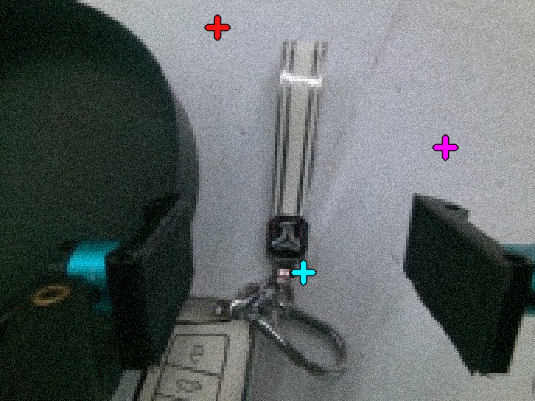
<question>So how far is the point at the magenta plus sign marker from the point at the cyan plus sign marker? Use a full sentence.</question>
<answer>The estimated distance from the point at the cyan plus sign marker to the point at the magenta plus sign marker is 8.0 cm.</answer>
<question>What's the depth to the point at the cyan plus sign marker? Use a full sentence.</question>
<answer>The distance between the lens and the point at the cyan plus sign marker is 14.6 cm.</answer>
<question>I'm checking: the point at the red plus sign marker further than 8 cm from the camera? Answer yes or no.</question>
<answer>yes</answer>
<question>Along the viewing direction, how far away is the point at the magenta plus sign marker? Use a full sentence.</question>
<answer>The estimated depth of the point at the magenta plus sign marker from the camera is 15.4 cm.</answer>
